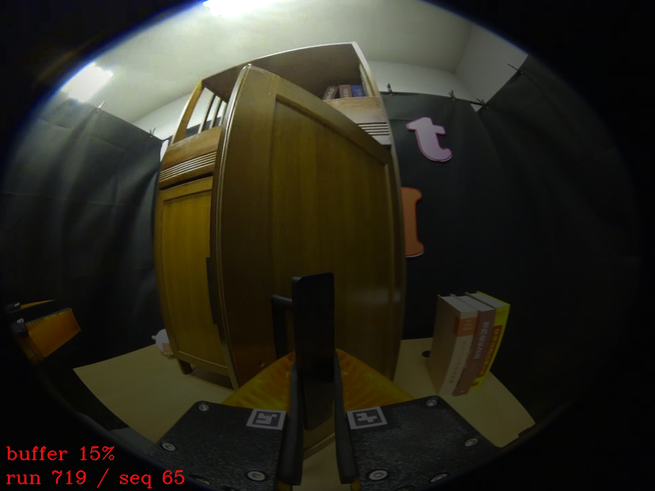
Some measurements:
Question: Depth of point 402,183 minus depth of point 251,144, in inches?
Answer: 27.6 inches

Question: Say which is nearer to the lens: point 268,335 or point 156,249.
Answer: Point 268,335

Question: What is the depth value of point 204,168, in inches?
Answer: 15.6 inches

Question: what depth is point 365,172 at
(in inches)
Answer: 10.8 inches

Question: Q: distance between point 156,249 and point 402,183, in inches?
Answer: 35.1 inches

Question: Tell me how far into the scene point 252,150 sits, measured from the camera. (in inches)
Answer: 5.4 inches

